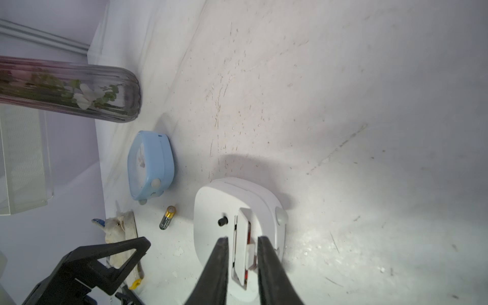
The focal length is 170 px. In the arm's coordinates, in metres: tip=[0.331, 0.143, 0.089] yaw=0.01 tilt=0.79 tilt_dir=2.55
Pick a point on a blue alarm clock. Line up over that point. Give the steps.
Blue alarm clock: pixel (150, 158)
Spot straight below the gripper: (295, 207)
Offset right in the picture ~ -0.193 m
Offset up in the picture ~ 0.031 m
Picture right, in the arm's axes = (cos(yaw), sin(yaw)) = (cos(0.01), sin(0.01)) = (1.000, 0.010)
Picture up, in the arm's axes = (-sin(yaw), cos(yaw)) = (-0.010, 1.000)
Move = offset right * picture right + offset up * picture up = -0.193 * (1.000, 0.010) + 0.031 * (-0.010, 1.000) = (-0.193, 0.029) m
Target = tip + move = (0.331, 0.143) + (-0.193, 0.029) = (0.138, 0.172) m
Length of the move = sqrt((-0.193)**2 + 0.029**2) = 0.195 m
Already lined up (within 0.02 m)? 0.195 >= 0.02, so no
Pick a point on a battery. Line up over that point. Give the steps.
Battery: pixel (171, 210)
Spot straight below the gripper: (295, 207)
Offset right in the picture ~ -0.206 m
Offset up in the picture ~ -0.053 m
Picture right, in the arm's axes = (cos(yaw), sin(yaw)) = (cos(0.01), sin(0.01)) = (1.000, 0.010)
Picture up, in the arm's axes = (-sin(yaw), cos(yaw)) = (-0.010, 1.000)
Move = offset right * picture right + offset up * picture up = -0.206 * (1.000, 0.010) + (-0.053) * (-0.010, 1.000) = (-0.205, -0.055) m
Target = tip + move = (0.331, 0.143) + (-0.205, -0.055) = (0.126, 0.088) m
Length of the move = sqrt((-0.205)**2 + (-0.055)**2) = 0.212 m
Already lined up (within 0.02 m)? 0.212 >= 0.02, so no
